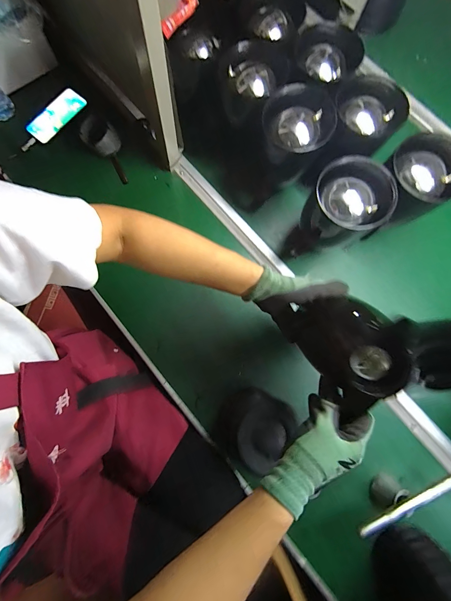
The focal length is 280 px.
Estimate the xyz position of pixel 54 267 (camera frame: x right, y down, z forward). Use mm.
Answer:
(-163, -31, 249)

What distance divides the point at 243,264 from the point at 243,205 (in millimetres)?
330

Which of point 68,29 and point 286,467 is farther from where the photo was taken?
point 68,29

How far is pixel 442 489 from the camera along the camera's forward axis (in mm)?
541

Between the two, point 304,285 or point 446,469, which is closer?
point 304,285

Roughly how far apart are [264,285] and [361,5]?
0.797 metres

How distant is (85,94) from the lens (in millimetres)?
702

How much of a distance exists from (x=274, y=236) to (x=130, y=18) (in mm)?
643

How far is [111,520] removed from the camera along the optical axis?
47.2cm

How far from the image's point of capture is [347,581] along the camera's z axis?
53.0cm

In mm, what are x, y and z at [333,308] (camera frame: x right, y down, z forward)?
(169, 13, 476)

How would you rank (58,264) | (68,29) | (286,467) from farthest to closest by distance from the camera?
(68,29)
(286,467)
(58,264)

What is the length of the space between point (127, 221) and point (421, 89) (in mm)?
939

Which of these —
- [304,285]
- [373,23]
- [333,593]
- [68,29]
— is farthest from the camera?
[373,23]

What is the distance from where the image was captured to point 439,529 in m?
0.627

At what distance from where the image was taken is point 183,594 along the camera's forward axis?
278 millimetres

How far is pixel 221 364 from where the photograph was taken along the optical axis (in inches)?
23.01

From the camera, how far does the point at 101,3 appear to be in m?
0.636

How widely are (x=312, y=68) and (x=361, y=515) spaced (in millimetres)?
872

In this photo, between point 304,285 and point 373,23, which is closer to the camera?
point 304,285

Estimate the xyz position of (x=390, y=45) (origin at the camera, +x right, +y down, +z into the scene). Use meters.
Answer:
(0.425, -0.674, 0.787)

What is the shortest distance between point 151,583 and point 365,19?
1236 millimetres

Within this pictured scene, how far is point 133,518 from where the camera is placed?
0.482 meters
